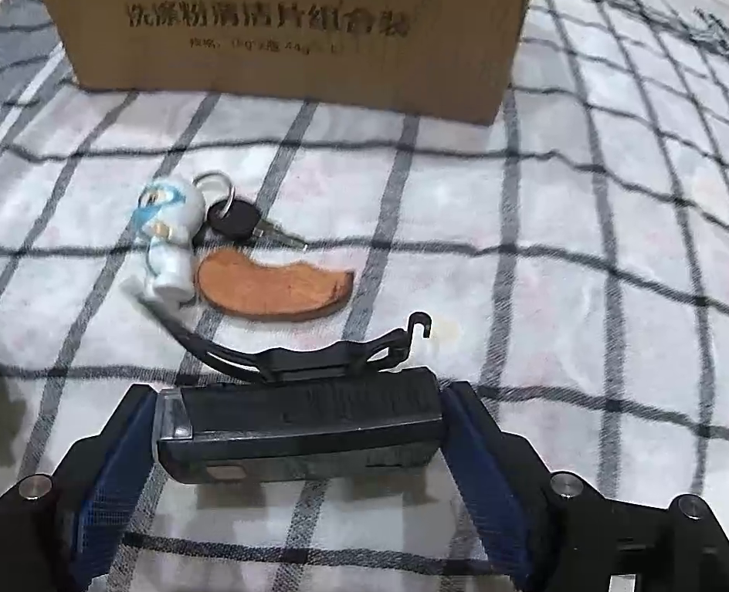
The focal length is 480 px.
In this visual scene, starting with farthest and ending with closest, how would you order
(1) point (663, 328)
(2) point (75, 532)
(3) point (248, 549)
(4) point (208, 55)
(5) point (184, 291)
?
1. (4) point (208, 55)
2. (1) point (663, 328)
3. (5) point (184, 291)
4. (3) point (248, 549)
5. (2) point (75, 532)

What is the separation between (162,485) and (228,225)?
10.0 cm

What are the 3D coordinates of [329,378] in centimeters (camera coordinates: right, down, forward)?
(-0.9, 2.1, 12.2)

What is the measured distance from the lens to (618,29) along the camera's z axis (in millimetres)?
295

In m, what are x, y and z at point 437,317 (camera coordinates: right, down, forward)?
(0.026, 0.008, 0.169)

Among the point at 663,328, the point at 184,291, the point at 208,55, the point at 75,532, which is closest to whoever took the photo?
the point at 75,532

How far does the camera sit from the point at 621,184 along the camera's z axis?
0.683ft

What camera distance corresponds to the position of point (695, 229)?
0.652ft

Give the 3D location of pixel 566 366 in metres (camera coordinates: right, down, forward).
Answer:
(0.074, 0.026, 0.163)

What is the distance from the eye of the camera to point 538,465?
0.09m

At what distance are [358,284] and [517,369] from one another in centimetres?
6.5

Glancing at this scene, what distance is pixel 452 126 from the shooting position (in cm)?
21.7

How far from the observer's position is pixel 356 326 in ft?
0.54

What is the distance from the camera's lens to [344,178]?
0.20 m

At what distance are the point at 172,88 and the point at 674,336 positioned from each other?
26.8 cm

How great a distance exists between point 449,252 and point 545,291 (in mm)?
41

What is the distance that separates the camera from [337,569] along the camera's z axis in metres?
0.13

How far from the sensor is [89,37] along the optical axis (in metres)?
0.18

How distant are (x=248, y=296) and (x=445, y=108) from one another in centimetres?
13.1

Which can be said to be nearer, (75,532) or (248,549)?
(75,532)

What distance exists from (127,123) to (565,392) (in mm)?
233

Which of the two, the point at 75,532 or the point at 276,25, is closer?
the point at 75,532
